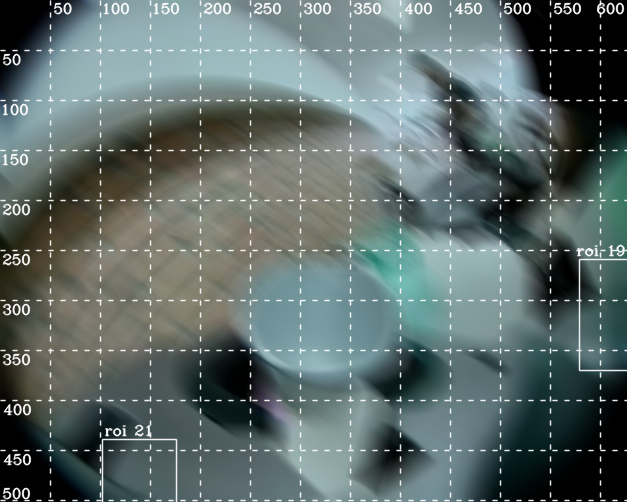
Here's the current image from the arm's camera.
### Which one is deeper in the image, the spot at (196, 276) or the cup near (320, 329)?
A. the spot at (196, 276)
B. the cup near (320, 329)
A

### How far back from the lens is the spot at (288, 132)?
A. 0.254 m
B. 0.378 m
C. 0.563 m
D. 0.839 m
C

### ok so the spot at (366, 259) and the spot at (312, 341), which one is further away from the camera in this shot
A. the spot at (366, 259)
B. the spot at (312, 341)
A

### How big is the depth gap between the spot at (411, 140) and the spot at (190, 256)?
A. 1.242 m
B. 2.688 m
B

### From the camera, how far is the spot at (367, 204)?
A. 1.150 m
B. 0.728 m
A

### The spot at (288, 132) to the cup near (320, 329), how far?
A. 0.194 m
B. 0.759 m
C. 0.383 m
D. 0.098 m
B

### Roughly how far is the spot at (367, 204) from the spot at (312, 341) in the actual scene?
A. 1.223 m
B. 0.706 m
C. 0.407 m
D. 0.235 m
A

